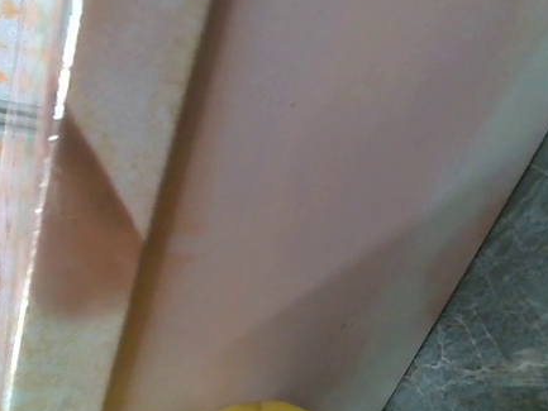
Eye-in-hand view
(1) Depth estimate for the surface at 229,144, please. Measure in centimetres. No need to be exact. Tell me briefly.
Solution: Relative to the camera, the surface at 229,144 sits at a depth of 7 centimetres.
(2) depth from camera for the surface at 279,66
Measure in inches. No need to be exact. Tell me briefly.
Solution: The surface at 279,66 is at a depth of 3 inches.
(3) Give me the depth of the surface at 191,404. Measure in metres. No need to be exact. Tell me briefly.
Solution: From the viewpoint of this photo, the surface at 191,404 is 0.09 metres away.
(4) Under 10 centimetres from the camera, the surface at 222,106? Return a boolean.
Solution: True
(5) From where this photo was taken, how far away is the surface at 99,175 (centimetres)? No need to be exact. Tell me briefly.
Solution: In camera coordinates, the surface at 99,175 has a depth of 6 centimetres.
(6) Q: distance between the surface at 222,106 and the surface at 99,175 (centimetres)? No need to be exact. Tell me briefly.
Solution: The distance of the surface at 222,106 from the surface at 99,175 is about 2 centimetres.
